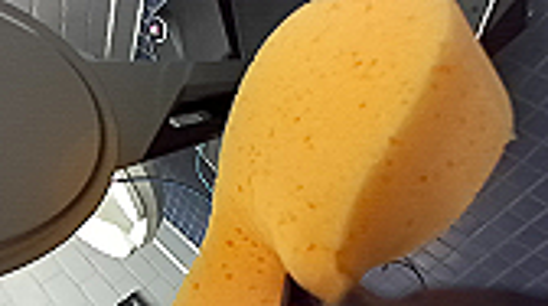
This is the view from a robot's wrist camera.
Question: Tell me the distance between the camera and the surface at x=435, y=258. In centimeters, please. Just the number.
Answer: 77.0

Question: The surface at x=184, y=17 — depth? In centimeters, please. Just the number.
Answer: 61.4

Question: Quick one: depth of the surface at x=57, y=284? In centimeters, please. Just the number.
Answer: 105.4

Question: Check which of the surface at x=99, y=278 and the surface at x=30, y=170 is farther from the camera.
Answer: surface at x=99, y=278

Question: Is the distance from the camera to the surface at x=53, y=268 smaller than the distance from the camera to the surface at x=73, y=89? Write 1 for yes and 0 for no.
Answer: 0

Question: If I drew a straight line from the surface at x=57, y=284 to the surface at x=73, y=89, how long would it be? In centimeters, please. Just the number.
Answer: 124.2

